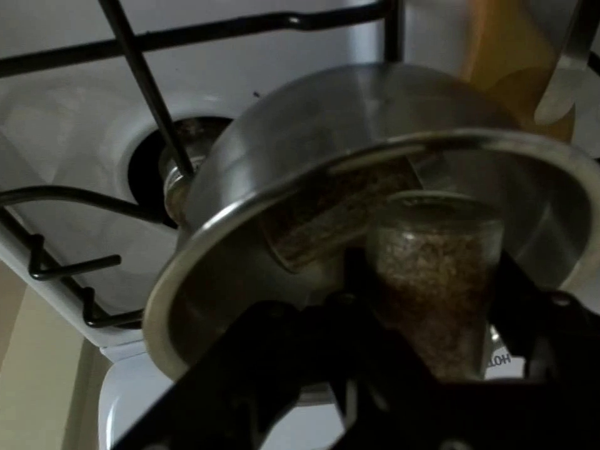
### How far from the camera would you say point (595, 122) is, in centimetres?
I'd say 28.8 cm.

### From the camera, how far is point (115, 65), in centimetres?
Maybe 22.8 cm.

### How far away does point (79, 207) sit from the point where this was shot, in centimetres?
Its depth is about 29.1 cm.

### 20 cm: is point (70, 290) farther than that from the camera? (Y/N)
Y.

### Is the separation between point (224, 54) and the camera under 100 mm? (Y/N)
N.

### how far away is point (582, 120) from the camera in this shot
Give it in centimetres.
I'd say 28.8 cm.

